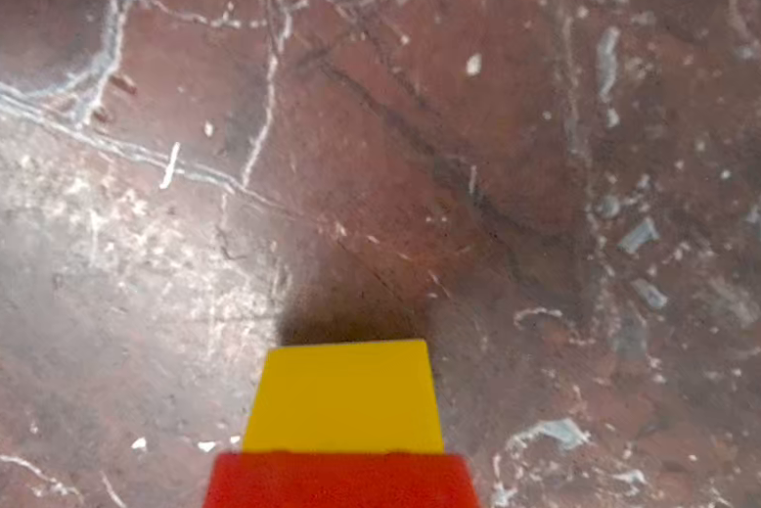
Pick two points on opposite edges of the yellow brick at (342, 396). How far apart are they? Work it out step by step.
Real size ≈ 3.1 cm
Edge pixels: (255, 396), (435, 396)
Size in the image = 435 - 255 = 180 px
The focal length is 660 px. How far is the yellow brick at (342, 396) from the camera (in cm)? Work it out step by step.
Distance from the camera = focal length × real size / size in the image = 660 × 3.1 / 180 = 11.4 cm
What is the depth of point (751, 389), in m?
0.136
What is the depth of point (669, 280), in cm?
12.9
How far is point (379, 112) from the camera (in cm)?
12.1
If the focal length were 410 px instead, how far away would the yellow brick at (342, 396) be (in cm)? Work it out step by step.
Distance from the camera = focal length × real size / size in the image = 410 × 3.1 / 180 = 7.1 cm
